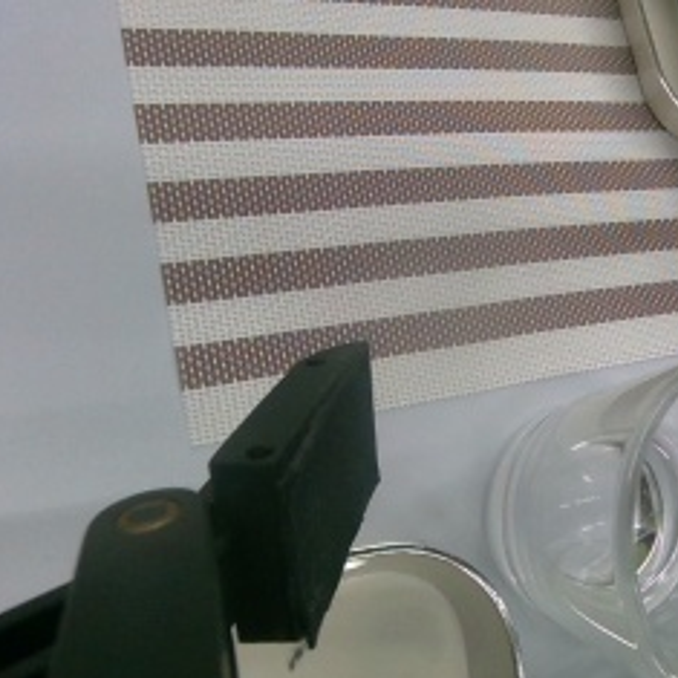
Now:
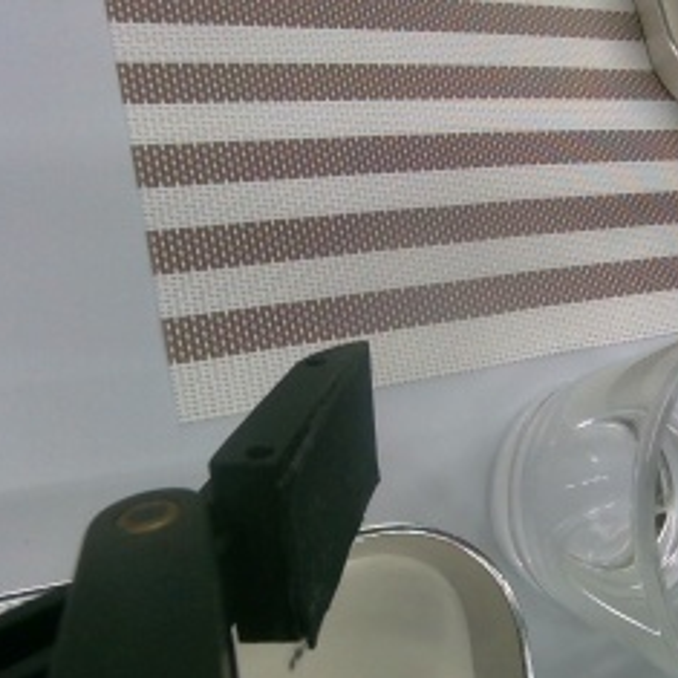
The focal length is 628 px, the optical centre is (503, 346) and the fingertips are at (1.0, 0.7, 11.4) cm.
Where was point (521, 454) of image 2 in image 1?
[516, 475]
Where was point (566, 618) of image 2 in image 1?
[558, 634]
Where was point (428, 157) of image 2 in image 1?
[427, 189]
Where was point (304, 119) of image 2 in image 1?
[309, 155]
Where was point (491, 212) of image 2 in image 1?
[488, 241]
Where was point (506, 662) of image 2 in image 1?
[500, 674]
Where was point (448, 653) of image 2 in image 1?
[444, 664]
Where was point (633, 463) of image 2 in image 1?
[617, 481]
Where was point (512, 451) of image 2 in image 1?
[507, 472]
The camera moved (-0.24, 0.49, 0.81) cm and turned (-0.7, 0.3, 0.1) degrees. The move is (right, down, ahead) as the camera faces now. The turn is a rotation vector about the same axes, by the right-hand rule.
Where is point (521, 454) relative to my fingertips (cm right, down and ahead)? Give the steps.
Match in image 1: (516, 475)
Lens distortion: small, but the point shifts too little to triangulate reliably
Depth ≈ 17.9 cm
Right of the camera = (x - centre x) * depth / focal length = (521 - 503) * 17.9 / 628 = 0.5 cm
Down from the camera = (y - centre y) * depth / focal length = (454 - 346) * 17.9 / 628 = 3.1 cm
From the fingertips = (right, down, depth) - fingertips = (0.5, 3.1, 17.9) - (1.0, 0.7, 11.4) = (-0.5, 2.4, 6.5) cm
Between the fingers? no
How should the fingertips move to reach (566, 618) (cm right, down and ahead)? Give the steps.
Match in image 1: (558, 634)
Lens distortion: small, but the point shifts too little to triangulate reliably
Depth ≈ 17.6 cm
Right of the camera = (x - centre x) * depth / focal length = (566 - 503) * 17.6 / 628 = 1.8 cm
Down from the camera = (y - centre y) * depth / focal length = (618 - 346) * 17.6 / 628 = 7.6 cm
From the fingertips = (right, down, depth) - fingertips = (1.8, 7.6, 17.6) - (1.0, 0.7, 11.4) = (0.8, 6.9, 6.2) cm
Between the fingers? no
